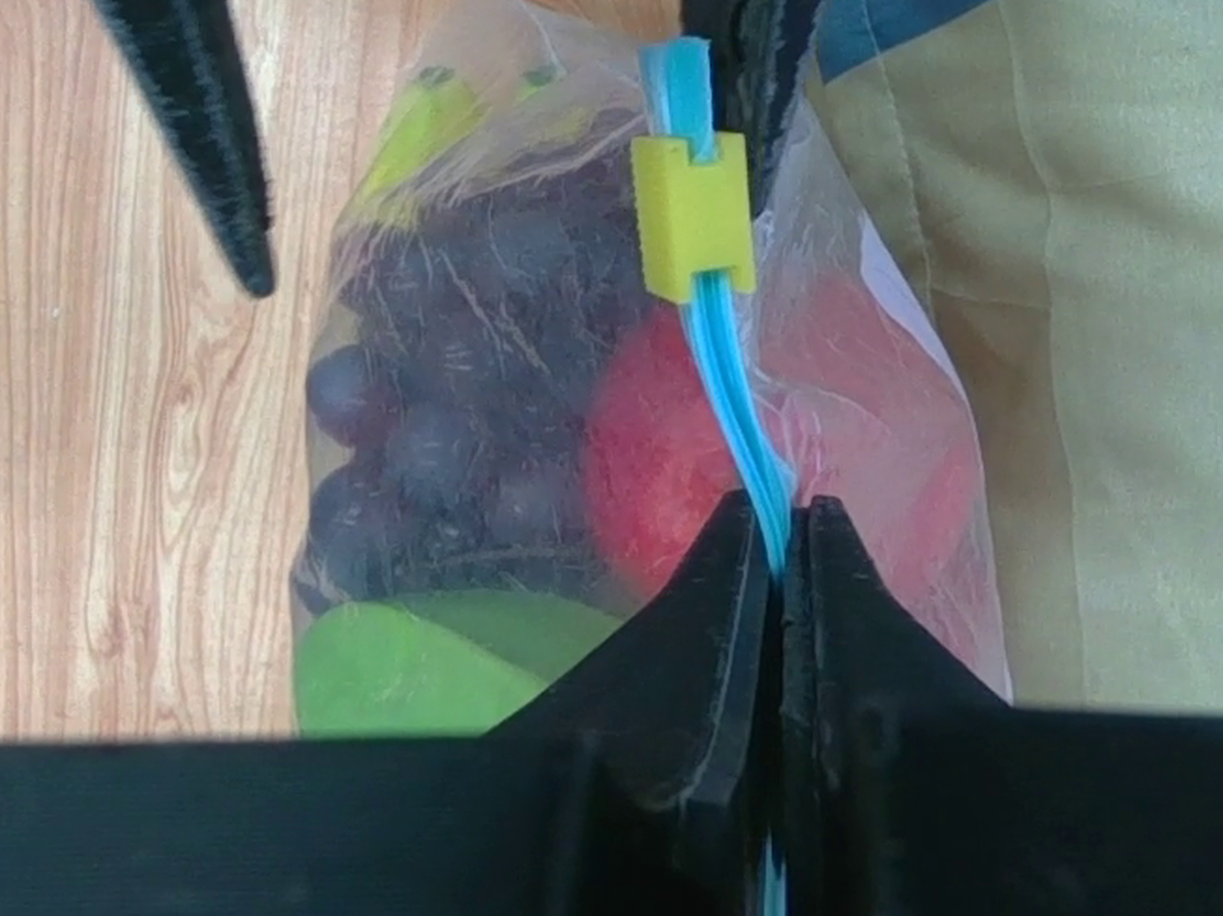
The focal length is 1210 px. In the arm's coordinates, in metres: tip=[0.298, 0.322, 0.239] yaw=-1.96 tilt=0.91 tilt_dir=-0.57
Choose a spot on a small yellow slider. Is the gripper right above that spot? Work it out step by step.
Small yellow slider: pixel (690, 201)
Where the gripper would land: (617, 448)
Error right in the picture ~ -0.016 m (measured parallel to the ground, though from here the point appears right of the landing spot)
Error up in the picture ~ 0.033 m
Picture right, in the arm's axes = (cos(yaw), sin(yaw)) = (cos(-1.96), sin(-1.96)) = (-0.379, -0.925)
Picture up, in the arm's axes = (-sin(yaw), cos(yaw)) = (0.925, -0.379)
Move = error right * picture right + error up * picture up = -0.016 * (-0.379, -0.925) + 0.033 * (0.925, -0.379) = (0.037, 0.002) m
New position = tip + move = (0.298, 0.322) + (0.037, 0.002) = (0.335, 0.324) m
Distance to move = sqrt(0.037**2 + 0.002**2) = 0.037 m
Lined up (within 0.02 m)? 0.037 >= 0.02, so no
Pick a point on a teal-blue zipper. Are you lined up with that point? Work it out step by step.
Teal-blue zipper: pixel (716, 351)
Where the gripper would land: (617, 448)
Error right in the picture ~ -0.013 m (measured parallel to the ground, though from here the point appears right of the landing spot)
Error up in the picture ~ 0.021 m
Picture right, in the arm's axes = (cos(yaw), sin(yaw)) = (cos(-1.96), sin(-1.96)) = (-0.379, -0.925)
Picture up, in the arm's axes = (-sin(yaw), cos(yaw)) = (0.925, -0.379)
Move = error right * picture right + error up * picture up = -0.013 * (-0.379, -0.925) + 0.021 * (0.925, -0.379) = (0.024, 0.004) m
New position = tip + move = (0.298, 0.322) + (0.024, 0.004) = (0.322, 0.326) m
Distance to move = sqrt(0.024**2 + 0.004**2) = 0.024 m
Lined up (within 0.02 m)? 0.024 >= 0.02, so no
